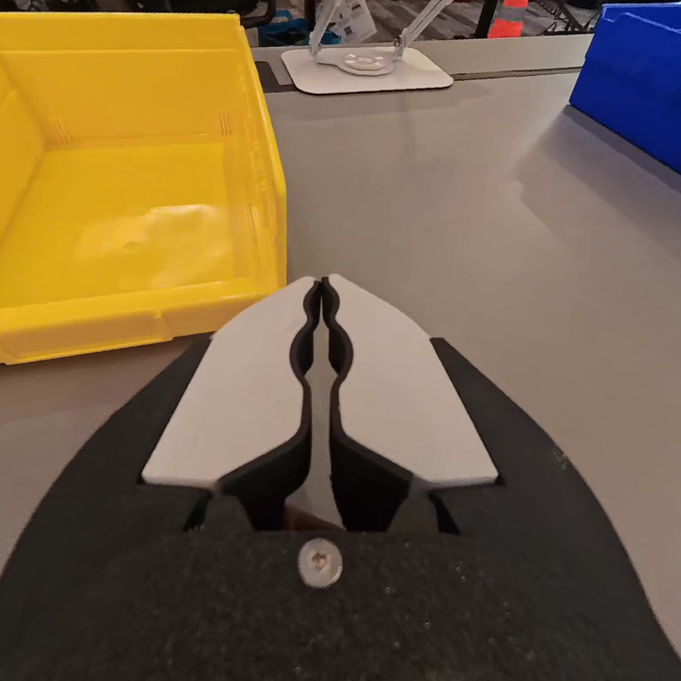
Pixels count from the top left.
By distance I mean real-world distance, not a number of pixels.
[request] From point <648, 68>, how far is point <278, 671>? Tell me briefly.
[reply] About 22.6 inches apart.
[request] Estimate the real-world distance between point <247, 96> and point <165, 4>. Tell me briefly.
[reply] Best guess: 56.3 inches.
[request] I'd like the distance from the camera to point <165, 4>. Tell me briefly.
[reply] Roughly 45.1 inches.
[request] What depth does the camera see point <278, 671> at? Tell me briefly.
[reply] It's about 1.7 inches away.
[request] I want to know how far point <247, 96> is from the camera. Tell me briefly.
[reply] About 10.1 inches from the camera.
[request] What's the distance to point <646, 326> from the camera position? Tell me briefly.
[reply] Close to 10.3 inches.
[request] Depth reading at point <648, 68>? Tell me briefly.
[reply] 14.9 inches, roughly.
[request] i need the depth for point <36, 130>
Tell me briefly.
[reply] Estimated at 12.4 inches.
